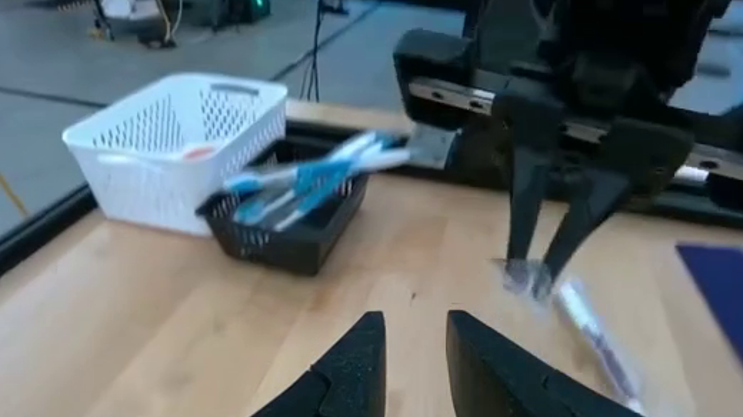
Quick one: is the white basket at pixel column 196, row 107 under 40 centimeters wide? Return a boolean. True
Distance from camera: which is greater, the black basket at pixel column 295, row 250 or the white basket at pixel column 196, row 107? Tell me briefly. The white basket.
